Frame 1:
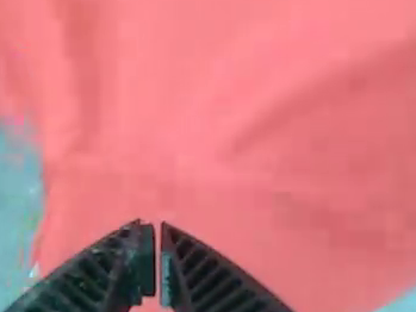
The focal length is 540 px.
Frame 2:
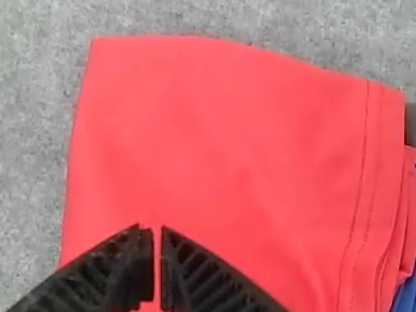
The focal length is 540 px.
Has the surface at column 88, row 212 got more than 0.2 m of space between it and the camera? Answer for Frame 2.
yes
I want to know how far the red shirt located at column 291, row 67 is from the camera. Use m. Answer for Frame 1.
It's about 0.172 m away.
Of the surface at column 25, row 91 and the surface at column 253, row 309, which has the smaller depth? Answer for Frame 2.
The nearer one is the surface at column 253, row 309.
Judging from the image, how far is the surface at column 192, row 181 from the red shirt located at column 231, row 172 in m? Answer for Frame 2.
I get 0.019 m.
